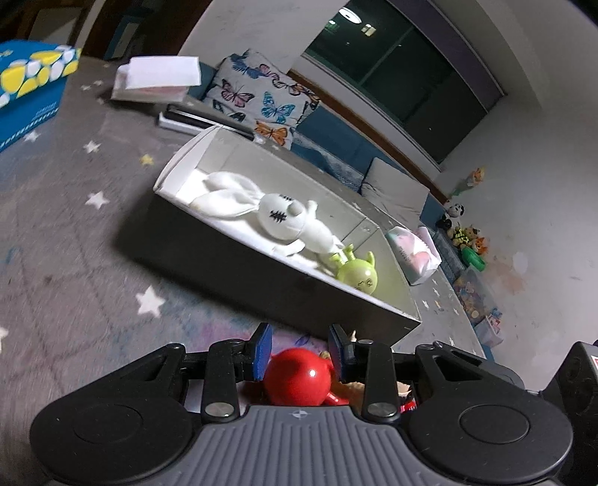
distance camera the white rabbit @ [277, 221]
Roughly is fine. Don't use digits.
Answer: thirty-two centimetres
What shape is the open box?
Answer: The open box is rectangular.
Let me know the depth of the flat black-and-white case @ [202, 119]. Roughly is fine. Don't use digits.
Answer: forty centimetres
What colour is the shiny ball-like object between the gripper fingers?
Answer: Red
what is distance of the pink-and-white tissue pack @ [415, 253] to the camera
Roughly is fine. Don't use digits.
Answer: fifty-four centimetres
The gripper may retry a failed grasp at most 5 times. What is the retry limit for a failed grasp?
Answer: 5 times
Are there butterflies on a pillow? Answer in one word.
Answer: Yes
